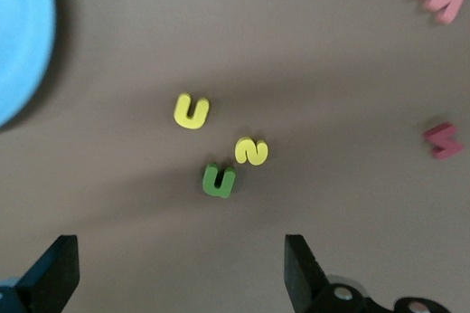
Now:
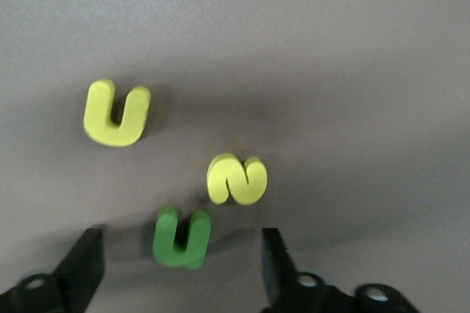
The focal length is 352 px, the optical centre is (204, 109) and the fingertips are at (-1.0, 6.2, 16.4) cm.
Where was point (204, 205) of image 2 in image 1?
[233, 164]
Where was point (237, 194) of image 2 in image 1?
[251, 159]
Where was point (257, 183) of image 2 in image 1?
[262, 153]
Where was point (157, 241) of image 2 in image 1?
[205, 181]
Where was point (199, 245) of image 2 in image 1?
[228, 185]
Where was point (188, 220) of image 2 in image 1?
[223, 171]
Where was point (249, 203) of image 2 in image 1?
[257, 164]
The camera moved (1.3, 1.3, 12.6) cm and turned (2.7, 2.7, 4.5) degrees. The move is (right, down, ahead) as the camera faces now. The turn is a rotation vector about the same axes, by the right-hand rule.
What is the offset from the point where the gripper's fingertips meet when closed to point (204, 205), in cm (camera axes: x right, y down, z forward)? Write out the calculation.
Same point in image 1: (233, 164)
Lens distortion: small
Corrected for the turn = (233, 164) rotated by (-2.7, -2.7, -4.5) degrees = (221, 179)
Disparity in y = 179 − 205 = -26 px
Pixels from centre = 179 − 109 = 70 px
Depth = (focal length × move down − pixels from centre × move ahead) / disparity = (352 × 1.3 − 70 × 12.6) / (-26) = (457.6 − 882) / (-26) = -424.4 / (-26) = 16.3 cm
Right of the camera = (x − centre x) × depth / focal length = (204 − 204) × 16.3 / 352 = 0.0 cm
Down from the camera = (y − centre y) × depth / focal length = (205 − 109) × 16.3 / 352 = 4.4 cm
From the fingertips = (right, down, depth) − fingertips = (0.0, 4.4, 16.3) − (-1.0, 6.2, 16.4) = (1.0, -1.8, -0.1) cm
Between the fingers? maybe
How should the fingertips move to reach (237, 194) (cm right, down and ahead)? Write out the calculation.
Same point in image 1: (251, 159)
Lens distortion: small, but the parallax is too slight for a reliable depth
Estimated depth ≈ 14.6 cm
Right of the camera = (x − centre x) × depth / focal length = (237 − 204) × 14.6 / 352 = 1.4 cm
Down from the camera = (y − centre y) × depth / focal length = (194 − 109) × 14.6 / 352 = 3.5 cm
From the fingertips = (right, down, depth) − fingertips = (1.4, 3.5, 14.6) − (-1.0, 6.2, 16.4) = (2.4, -2.7, -1.8) cm
Between the fingers? no
